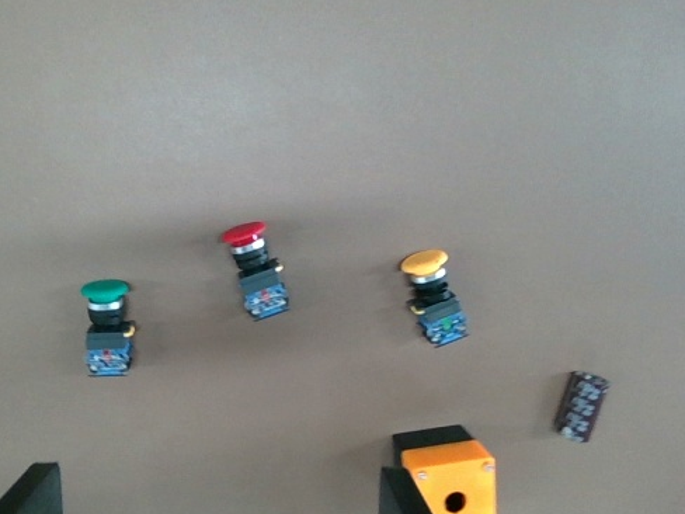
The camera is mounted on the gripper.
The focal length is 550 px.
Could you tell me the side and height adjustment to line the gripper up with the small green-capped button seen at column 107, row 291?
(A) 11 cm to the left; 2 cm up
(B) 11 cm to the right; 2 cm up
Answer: A
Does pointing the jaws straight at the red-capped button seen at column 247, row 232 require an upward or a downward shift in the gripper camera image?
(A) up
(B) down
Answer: A
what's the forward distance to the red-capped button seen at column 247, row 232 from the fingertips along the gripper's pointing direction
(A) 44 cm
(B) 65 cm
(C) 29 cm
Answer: C
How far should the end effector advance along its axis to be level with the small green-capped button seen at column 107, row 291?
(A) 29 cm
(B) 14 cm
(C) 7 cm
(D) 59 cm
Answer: A
